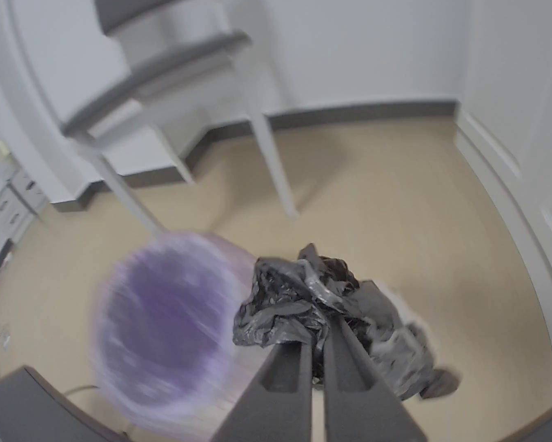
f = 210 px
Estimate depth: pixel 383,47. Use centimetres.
53.8 centimetres

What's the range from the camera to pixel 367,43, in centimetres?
54.5 centimetres

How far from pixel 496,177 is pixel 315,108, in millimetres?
700 millimetres

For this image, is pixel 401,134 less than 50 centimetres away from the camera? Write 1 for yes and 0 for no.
0

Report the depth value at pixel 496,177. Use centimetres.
35.9 centimetres

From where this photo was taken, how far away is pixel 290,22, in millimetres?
552 millimetres

